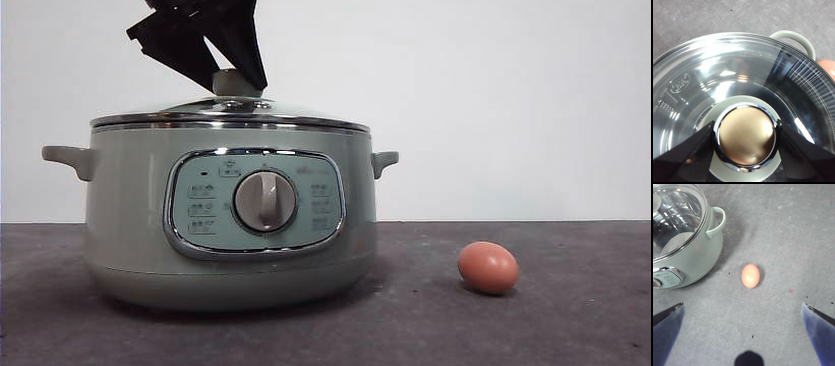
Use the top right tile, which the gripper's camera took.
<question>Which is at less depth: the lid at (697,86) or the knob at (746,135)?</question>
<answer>the knob</answer>
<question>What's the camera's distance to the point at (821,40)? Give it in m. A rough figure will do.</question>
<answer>0.38 m</answer>
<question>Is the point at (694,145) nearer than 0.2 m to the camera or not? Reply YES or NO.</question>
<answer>YES</answer>
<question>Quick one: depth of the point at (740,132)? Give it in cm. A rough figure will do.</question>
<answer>11 cm</answer>
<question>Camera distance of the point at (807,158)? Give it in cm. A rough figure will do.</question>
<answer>8 cm</answer>
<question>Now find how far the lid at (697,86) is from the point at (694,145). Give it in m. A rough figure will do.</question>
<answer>0.14 m</answer>
